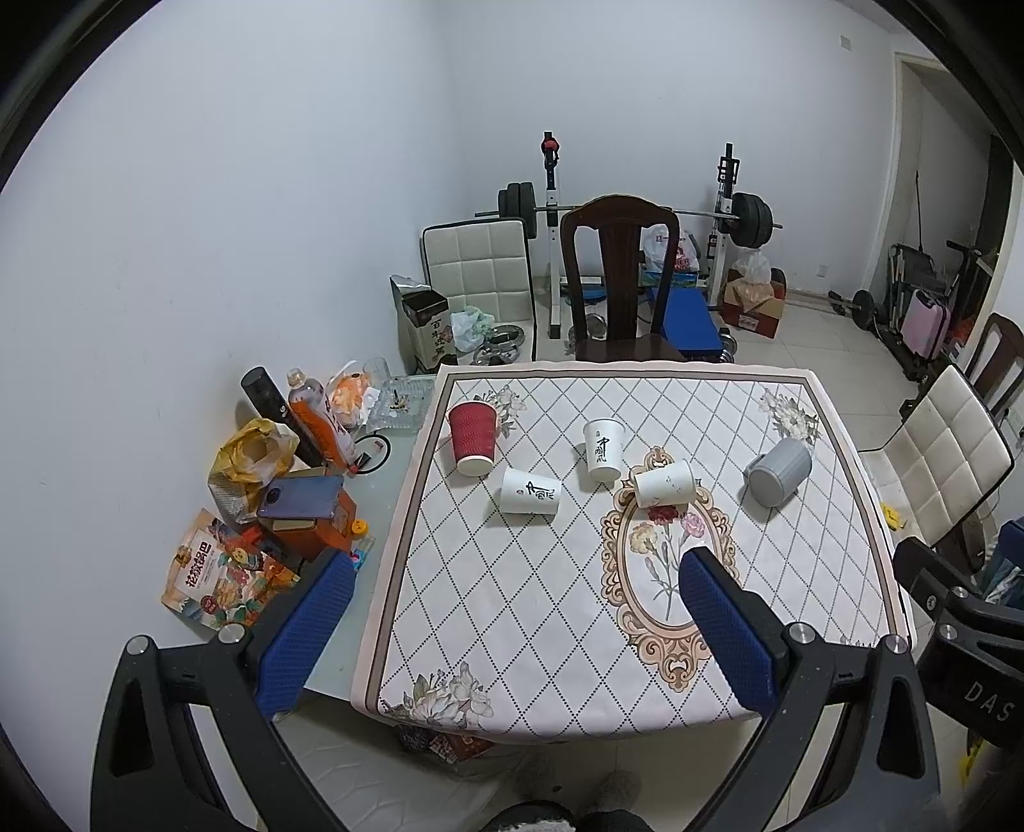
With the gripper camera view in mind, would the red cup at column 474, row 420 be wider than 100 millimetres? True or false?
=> False.
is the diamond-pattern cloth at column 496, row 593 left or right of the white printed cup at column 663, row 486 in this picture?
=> left
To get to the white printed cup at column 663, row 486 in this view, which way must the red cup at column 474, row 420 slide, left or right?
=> right
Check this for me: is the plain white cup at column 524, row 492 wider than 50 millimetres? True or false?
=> True.
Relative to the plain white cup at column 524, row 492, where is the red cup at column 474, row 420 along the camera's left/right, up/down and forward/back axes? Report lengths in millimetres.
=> 84 left, then 111 up, then 94 forward
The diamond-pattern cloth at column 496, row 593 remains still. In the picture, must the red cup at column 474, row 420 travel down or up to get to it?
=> down
